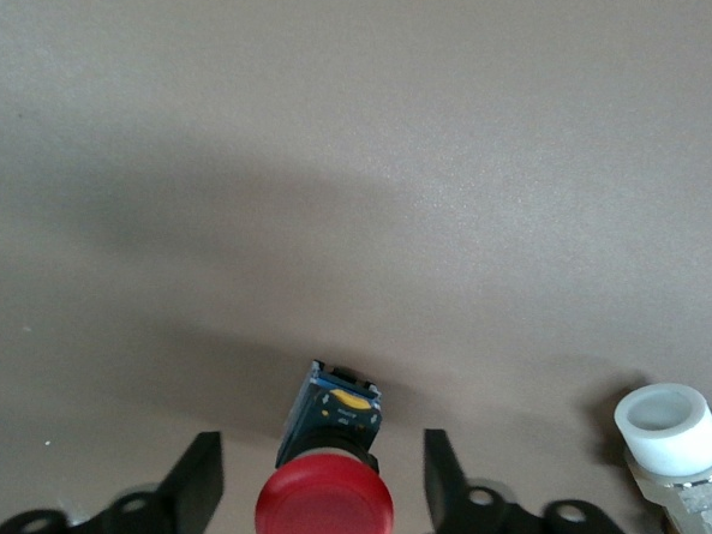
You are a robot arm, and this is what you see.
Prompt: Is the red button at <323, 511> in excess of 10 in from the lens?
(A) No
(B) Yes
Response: (A) No

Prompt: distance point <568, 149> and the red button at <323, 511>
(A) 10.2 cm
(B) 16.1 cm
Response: (B) 16.1 cm

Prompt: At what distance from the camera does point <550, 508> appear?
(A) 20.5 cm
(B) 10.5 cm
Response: (B) 10.5 cm

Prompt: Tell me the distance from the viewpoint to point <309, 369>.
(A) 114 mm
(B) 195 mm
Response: (B) 195 mm

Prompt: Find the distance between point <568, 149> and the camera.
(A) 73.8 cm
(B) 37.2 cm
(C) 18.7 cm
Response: (C) 18.7 cm

